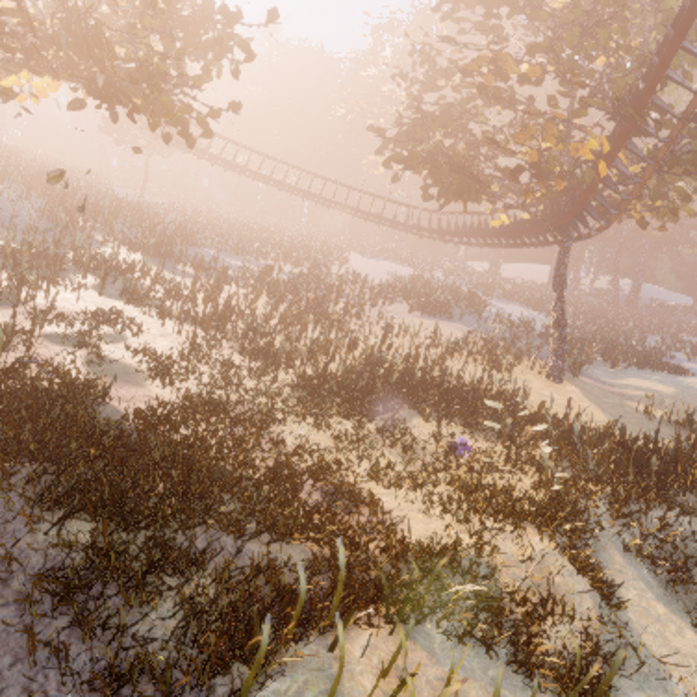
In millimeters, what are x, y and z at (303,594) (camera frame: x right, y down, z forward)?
(-521, 2839, 7228)

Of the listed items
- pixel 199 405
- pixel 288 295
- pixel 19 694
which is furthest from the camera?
pixel 288 295

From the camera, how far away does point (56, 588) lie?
6.91 metres

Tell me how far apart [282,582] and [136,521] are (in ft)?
7.71

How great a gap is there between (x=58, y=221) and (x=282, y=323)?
40.3 feet

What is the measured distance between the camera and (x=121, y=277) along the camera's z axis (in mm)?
22410

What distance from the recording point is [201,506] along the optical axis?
31.1ft

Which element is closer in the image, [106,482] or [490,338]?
[106,482]

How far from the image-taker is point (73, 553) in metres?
7.86

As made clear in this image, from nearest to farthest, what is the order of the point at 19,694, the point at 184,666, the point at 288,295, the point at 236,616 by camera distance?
the point at 19,694 < the point at 184,666 < the point at 236,616 < the point at 288,295

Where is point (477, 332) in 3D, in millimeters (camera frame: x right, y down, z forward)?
(6549, -907, 29907)

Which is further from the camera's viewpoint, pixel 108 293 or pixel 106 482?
pixel 108 293

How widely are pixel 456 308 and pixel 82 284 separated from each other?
81.3 ft

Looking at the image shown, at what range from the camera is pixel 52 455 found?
10021 millimetres

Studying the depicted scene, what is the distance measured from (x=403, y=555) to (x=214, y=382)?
6.91 meters

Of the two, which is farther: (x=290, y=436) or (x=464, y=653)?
(x=290, y=436)

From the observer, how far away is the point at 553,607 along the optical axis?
946cm

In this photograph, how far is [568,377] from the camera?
27928 millimetres

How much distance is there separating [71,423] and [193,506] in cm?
336

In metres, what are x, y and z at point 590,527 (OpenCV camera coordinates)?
(4.94, 3.58, 12.32)

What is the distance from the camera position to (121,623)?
21.4 feet

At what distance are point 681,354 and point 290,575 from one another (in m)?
44.0

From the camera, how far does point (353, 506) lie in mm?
11687
